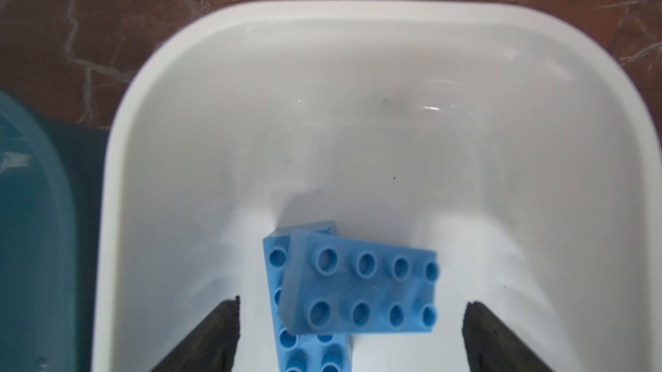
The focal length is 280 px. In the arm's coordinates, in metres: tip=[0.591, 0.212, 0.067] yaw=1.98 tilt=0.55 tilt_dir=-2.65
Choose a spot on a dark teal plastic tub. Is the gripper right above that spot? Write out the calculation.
Dark teal plastic tub: pixel (32, 265)
Going straight down, the gripper lands at: (343, 311)
Error right in the picture ≈ -0.166 m
Error up in the picture ≈ 0.001 m
Picture right, in the arm's axes = (cos(yaw), sin(yaw)) = (cos(1.98), sin(1.98)) = (-0.398, 0.917)
Picture up, in the arm's axes = (-sin(yaw), cos(yaw)) = (-0.917, -0.398)
Move = error right · picture right + error up · picture up = -0.166 · (-0.398, 0.917) + 0.001 · (-0.917, -0.398) = (0.065, -0.153) m
Goal = tip + move = (0.591, 0.212) + (0.065, -0.153) = (0.656, 0.059) m
Distance to move = √(0.065² + (-0.153)²) = 0.166 m
Lined up (within 0.02 m)? 0.166 ≥ 0.02, so no
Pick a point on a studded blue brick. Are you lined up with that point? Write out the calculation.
Studded blue brick: pixel (358, 286)
Going straight down, the gripper lands at: (343, 311)
Error right in the picture ≈ 0.005 m
Error up in the picture ≈ 0.007 m
Picture right, in the arm's axes = (cos(yaw), sin(yaw)) = (cos(1.98), sin(1.98)) = (-0.398, 0.917)
Picture up, in the arm's axes = (-sin(yaw), cos(yaw)) = (-0.917, -0.398)
Move = error right · picture right + error up · picture up = 0.005 · (-0.398, 0.917) + 0.007 · (-0.917, -0.398) = (-0.008, 0.002) m
Goal = tip + move = (0.591, 0.212) + (-0.008, 0.002) = (0.583, 0.214) m
Distance to move = √((-0.008)² + 0.002²) = 0.008 m
Lined up (within 0.02 m)? 0.008 < 0.02, so yes
